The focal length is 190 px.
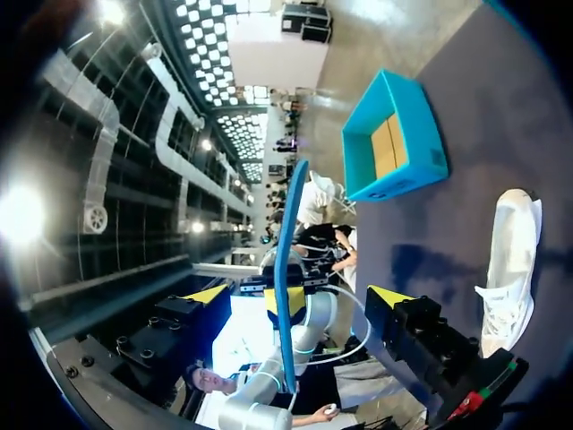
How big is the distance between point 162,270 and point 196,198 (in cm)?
313.6

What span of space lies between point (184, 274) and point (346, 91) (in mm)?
7275

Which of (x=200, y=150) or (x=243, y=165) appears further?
(x=243, y=165)

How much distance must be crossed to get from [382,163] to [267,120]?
7.54 meters

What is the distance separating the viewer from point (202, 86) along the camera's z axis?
4925 mm

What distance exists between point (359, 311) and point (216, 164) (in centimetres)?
827.9

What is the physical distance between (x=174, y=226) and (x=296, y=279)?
6629 mm

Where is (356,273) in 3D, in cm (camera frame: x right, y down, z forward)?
(28.7, 26.6, 88.7)

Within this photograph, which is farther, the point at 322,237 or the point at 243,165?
the point at 243,165

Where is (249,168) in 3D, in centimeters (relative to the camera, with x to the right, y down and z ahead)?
(-218.1, -224.5, 783.0)

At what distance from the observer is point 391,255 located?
0.60 m

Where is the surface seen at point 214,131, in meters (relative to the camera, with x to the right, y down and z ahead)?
(-3.716, -3.899, 7.005)

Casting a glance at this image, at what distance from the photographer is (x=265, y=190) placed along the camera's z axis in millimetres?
7582

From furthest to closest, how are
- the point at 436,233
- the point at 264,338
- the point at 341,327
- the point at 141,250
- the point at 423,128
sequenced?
the point at 141,250 → the point at 341,327 → the point at 264,338 → the point at 436,233 → the point at 423,128

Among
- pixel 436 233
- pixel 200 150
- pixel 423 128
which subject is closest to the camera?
pixel 423 128

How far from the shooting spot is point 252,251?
7.62 meters

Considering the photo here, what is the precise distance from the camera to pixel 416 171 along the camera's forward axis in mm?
344

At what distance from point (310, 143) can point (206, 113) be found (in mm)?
4630

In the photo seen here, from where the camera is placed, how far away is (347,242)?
1553 millimetres

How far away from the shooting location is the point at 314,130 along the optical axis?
5.36 m

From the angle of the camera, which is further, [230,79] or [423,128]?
[230,79]

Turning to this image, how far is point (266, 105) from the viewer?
6579 millimetres

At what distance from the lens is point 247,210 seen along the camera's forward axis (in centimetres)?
799.0
